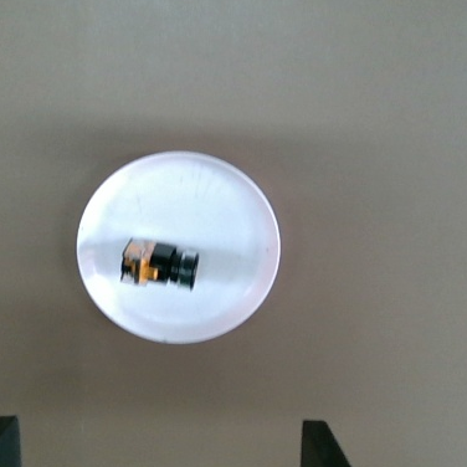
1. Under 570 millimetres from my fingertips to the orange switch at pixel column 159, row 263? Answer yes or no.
Yes
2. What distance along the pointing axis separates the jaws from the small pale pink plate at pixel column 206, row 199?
Approximately 0.285 metres.
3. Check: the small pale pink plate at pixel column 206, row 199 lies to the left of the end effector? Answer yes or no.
No
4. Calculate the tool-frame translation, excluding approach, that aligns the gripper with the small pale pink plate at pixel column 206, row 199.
0.022 metres right, then 0.079 metres up.
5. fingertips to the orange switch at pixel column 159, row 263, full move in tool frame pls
0.019 metres left, then 0.023 metres up, then 0.262 metres forward.
